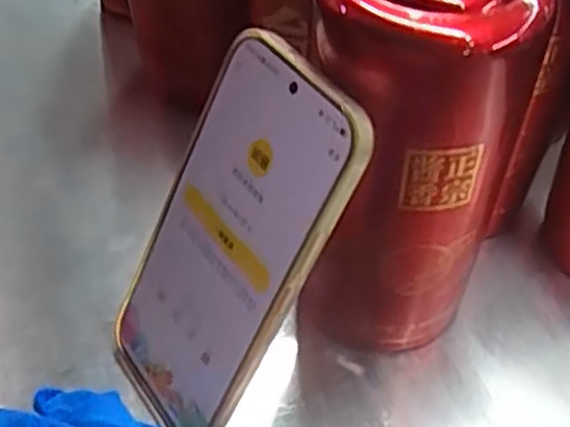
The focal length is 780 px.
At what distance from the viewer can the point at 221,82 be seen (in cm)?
30.1

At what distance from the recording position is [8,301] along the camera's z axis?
0.379 m

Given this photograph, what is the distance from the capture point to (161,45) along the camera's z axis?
0.472 metres

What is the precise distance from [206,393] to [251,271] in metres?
0.059

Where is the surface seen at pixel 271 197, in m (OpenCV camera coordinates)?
(-0.005, -0.006, 0.279)

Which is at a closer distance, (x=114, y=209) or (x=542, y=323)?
(x=542, y=323)

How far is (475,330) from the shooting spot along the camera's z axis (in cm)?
36.6

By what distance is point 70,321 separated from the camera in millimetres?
369

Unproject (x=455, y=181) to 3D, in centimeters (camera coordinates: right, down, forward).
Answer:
(6.1, -1.1, 27.6)

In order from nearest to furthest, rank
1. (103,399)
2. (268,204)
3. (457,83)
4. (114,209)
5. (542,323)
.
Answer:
(457,83), (268,204), (103,399), (542,323), (114,209)

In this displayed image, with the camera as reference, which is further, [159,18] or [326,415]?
[159,18]

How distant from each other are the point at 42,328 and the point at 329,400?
138 millimetres

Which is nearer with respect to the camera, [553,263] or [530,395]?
[530,395]

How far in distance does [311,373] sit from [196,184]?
4.23 inches

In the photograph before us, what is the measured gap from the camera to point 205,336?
1.019 ft

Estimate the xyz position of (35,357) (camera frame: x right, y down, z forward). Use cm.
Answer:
(-11.2, 6.5, 35.8)

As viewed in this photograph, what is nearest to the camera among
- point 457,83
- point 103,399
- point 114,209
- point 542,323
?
point 457,83

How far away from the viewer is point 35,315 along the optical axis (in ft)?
1.229

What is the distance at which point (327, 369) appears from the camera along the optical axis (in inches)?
13.93

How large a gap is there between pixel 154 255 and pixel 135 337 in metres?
0.039

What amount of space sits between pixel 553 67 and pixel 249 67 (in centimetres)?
13.4

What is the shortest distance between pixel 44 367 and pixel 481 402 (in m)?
0.195

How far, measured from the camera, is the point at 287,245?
27.1cm
